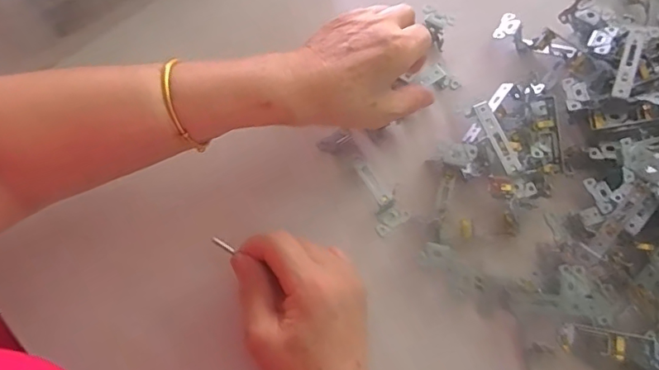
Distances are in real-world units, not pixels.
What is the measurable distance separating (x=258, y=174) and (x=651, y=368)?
0.36m

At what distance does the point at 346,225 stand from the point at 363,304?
8.5 centimetres

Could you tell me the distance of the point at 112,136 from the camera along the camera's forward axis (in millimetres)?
345

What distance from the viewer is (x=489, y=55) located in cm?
48.8

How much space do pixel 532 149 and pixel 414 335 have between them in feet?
0.62

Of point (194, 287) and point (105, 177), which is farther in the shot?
point (194, 287)

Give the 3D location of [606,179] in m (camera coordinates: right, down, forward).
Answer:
(0.243, -0.005, 0.415)

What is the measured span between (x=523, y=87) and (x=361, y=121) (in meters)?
0.16

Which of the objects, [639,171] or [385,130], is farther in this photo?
[385,130]

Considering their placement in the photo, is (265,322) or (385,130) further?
(385,130)

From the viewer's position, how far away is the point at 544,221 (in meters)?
0.42

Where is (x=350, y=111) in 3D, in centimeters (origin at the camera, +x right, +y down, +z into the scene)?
(1.6, -5.4, 36.6)

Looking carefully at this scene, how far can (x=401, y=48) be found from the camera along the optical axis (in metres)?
0.37

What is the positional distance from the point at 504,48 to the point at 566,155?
12.8cm

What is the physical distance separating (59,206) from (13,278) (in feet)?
0.21

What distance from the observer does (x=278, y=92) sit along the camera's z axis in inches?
13.84

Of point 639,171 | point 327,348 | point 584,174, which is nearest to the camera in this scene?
point 327,348

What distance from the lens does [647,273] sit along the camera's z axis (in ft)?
1.20

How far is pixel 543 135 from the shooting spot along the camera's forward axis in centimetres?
42.3

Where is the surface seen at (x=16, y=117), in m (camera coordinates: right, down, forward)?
(-0.193, -0.042, 0.325)

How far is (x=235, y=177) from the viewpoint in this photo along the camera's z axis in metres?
0.45

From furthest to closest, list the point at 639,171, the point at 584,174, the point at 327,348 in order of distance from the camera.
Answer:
the point at 584,174 > the point at 639,171 > the point at 327,348

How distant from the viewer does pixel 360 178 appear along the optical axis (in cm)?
43.7
